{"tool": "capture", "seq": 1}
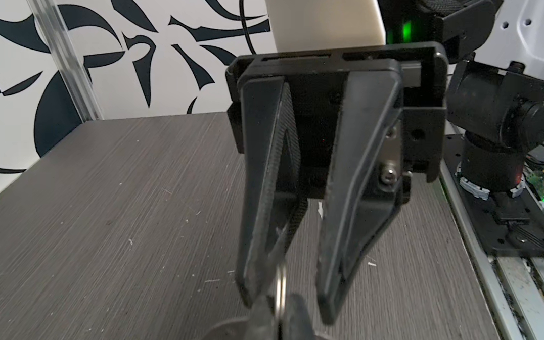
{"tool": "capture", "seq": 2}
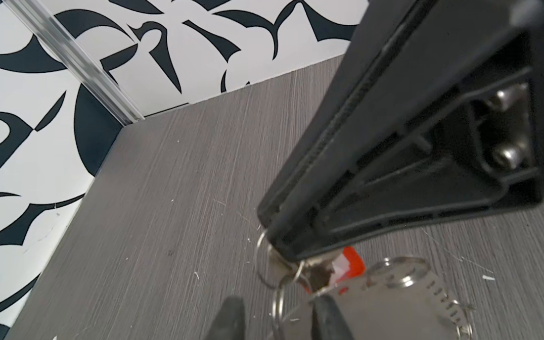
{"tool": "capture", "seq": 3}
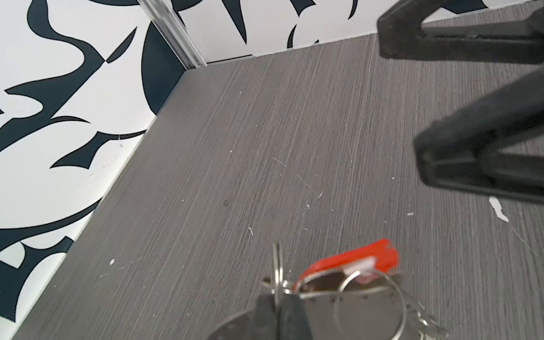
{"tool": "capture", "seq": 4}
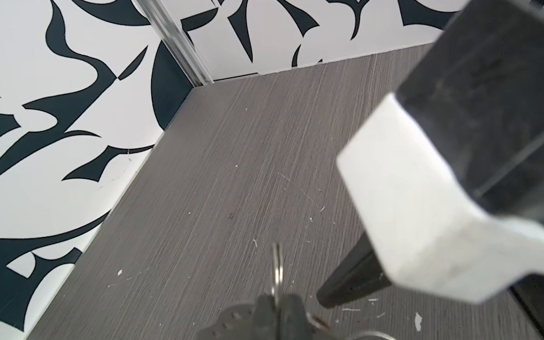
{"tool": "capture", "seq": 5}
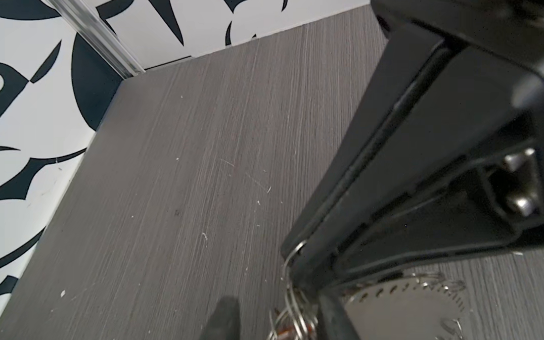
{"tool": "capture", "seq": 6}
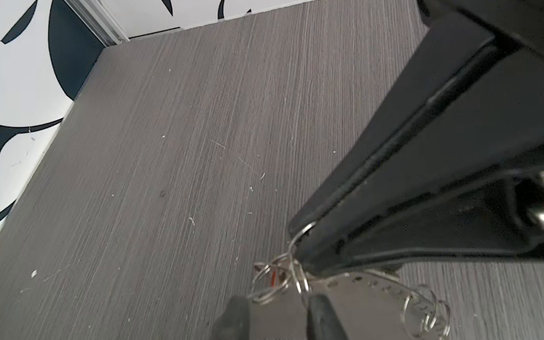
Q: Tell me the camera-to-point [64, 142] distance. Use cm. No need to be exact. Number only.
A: 54
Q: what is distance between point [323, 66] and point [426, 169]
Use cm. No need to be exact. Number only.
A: 37
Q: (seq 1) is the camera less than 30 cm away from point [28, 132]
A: nope
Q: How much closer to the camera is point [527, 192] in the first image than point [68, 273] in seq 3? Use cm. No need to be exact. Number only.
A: 11
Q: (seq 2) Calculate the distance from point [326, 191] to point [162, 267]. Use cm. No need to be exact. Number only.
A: 41
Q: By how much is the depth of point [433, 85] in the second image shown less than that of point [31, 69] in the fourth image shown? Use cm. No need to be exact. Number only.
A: 44
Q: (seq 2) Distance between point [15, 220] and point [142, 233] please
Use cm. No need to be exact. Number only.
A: 24
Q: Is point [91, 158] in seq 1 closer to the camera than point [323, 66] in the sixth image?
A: nope
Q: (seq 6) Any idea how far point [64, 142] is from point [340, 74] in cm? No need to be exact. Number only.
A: 45
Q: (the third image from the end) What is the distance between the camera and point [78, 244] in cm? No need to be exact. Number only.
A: 59
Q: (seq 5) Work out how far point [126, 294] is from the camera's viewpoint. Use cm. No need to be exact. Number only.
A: 41
